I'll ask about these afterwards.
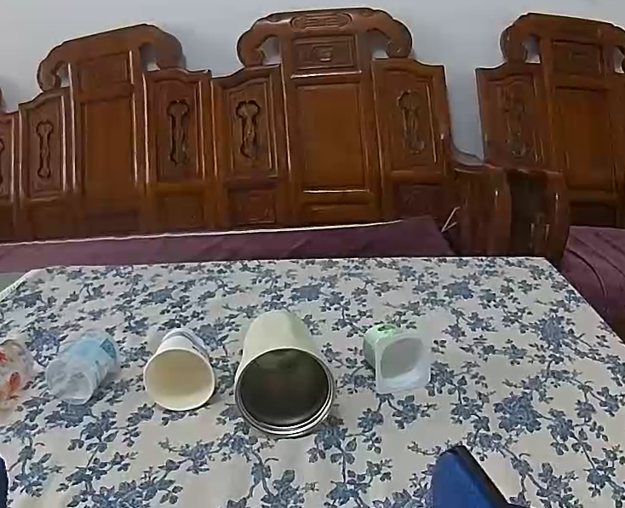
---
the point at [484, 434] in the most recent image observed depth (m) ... 0.5
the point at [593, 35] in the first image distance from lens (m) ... 1.4
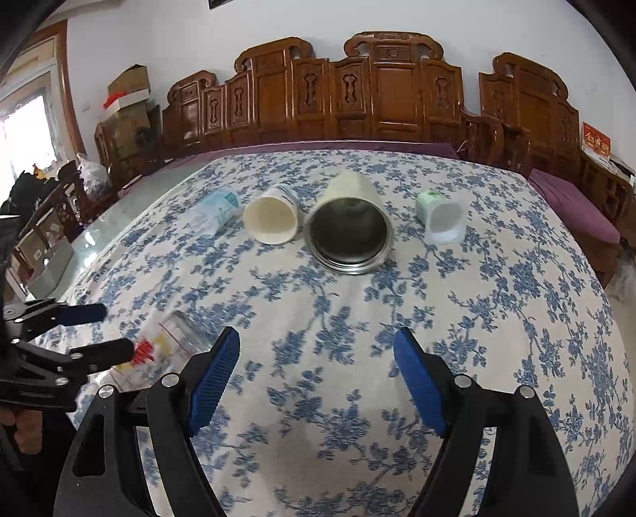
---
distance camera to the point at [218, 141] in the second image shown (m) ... 1.4
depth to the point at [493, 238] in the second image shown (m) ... 0.3
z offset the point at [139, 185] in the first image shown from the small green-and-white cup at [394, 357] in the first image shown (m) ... 1.1
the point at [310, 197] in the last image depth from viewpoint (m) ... 0.4
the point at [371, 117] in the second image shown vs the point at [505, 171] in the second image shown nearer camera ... point at [505, 171] in the second image shown
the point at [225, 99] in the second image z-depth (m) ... 1.3
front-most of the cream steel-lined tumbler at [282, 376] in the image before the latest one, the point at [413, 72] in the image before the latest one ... cream steel-lined tumbler at [282, 376] in the image before the latest one
